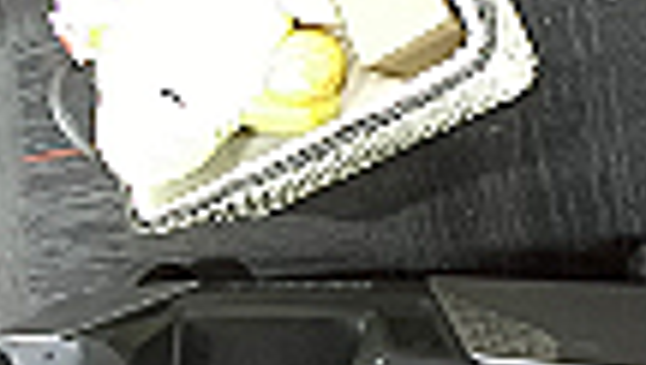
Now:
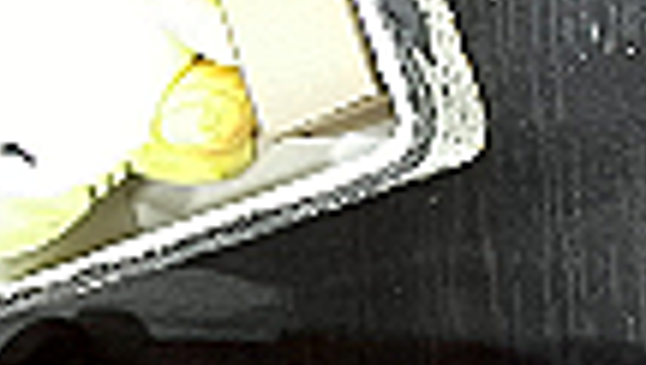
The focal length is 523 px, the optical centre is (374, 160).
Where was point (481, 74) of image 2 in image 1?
[528, 22]
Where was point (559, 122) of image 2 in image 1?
[596, 55]
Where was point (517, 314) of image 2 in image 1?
[574, 220]
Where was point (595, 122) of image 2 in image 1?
[627, 51]
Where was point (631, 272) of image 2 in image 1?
out of view
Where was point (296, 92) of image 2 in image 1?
[387, 27]
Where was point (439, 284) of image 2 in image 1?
[503, 202]
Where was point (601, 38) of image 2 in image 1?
out of view
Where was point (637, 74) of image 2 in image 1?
out of view
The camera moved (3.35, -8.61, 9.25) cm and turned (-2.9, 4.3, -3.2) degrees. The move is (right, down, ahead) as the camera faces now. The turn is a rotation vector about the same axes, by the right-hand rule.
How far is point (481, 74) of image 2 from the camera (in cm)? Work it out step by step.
Same point in image 1: (528, 22)
Lens distortion: small
Corrected for the turn = (528, 22) rotated by (2.9, -4.3, 3.2) degrees = (496, 4)
Shift in y = 4 - 74 = -70 px
Pixels from centre = 4 - 160 = -156 px
Depth = (focal length * move down - pixels from centre * move ahead) / shift = (523 * (-8.61) - (-156) * 9.25) / (-70) = (-4503.03 - (-1443)) / (-70) = -3060.03 / (-70) = 43.7 cm
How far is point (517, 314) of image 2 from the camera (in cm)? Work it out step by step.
Same point in image 1: (574, 220)
Lens distortion: small
Corrected for the turn = (574, 220) rotated by (2.9, -4.3, 3.2) degrees = (527, 202)
Shift in y = 202 - 314 = -112 px
Pixels from centre = 202 - 160 = 42 px
Depth = (focal length * move down - pixels from centre * move ahead) / shift = (523 * (-8.61) - 42 * 9.25) / (-112) = (-4503.03 - 388.5) / (-112) = -4891.53 / (-112) = 43.7 cm
